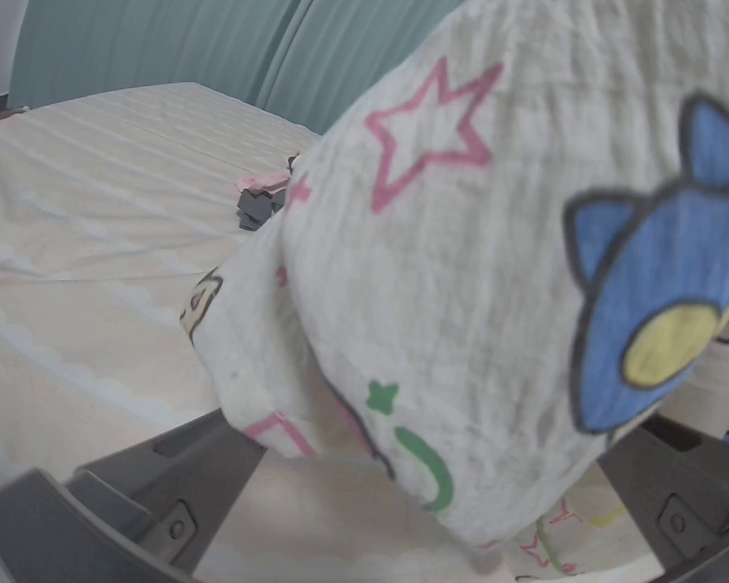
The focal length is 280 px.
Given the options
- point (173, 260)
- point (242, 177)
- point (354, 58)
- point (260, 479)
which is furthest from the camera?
point (354, 58)

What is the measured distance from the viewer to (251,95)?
1.078 meters

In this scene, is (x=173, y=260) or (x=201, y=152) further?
(x=201, y=152)

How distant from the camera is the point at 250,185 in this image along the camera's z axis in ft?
1.362

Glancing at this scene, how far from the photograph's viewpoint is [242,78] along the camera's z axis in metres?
1.032

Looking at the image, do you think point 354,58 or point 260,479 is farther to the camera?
point 354,58

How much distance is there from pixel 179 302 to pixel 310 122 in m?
1.274

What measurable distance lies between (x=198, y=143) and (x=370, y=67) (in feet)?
3.277

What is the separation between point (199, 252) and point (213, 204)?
110 mm

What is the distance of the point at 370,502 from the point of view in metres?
0.170

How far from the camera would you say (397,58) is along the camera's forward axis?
1043 mm

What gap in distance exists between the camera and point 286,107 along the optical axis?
1140 mm

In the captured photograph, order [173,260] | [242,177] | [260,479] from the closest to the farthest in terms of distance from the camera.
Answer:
[260,479] → [173,260] → [242,177]

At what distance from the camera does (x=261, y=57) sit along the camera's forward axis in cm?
97.5

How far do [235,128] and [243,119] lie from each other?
14.3 cm

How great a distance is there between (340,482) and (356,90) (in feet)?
4.699

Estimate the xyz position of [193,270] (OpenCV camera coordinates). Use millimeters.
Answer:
(-167, -16, 262)

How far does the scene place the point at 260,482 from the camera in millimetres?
158

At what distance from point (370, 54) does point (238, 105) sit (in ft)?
2.154

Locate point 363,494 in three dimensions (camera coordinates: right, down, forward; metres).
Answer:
(-0.006, 0.137, 0.173)

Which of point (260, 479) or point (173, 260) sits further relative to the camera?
point (173, 260)

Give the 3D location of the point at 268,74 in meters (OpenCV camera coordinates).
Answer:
(-0.473, -0.917, 1.012)

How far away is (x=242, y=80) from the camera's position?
103.7 centimetres
